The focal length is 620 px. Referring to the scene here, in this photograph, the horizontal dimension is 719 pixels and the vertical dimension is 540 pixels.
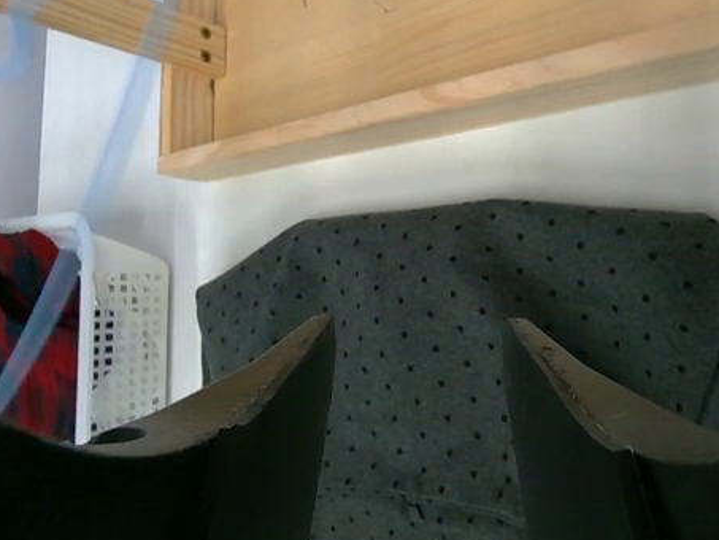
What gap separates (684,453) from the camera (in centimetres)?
6.7

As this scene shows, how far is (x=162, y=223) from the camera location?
0.635 meters

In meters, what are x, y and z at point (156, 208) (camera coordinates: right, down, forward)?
(-0.202, -0.061, 0.643)

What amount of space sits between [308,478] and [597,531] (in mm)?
58

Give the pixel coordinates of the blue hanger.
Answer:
(126, 126)

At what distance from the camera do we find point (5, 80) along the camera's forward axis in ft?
2.853

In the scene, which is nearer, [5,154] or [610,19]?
[610,19]

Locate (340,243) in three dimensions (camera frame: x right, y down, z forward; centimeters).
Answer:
(-1.5, -1.8, 44.6)

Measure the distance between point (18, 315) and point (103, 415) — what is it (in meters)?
0.134

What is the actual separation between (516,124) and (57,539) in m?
0.390

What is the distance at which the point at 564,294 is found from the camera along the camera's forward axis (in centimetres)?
34.9

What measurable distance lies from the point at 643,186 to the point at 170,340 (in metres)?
0.447

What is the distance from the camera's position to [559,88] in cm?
34.3

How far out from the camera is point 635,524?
0.209 ft

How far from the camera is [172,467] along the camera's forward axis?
0.213ft

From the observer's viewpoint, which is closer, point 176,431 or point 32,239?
point 176,431

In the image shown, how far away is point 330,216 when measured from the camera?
49.9 centimetres

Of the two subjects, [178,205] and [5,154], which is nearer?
[178,205]
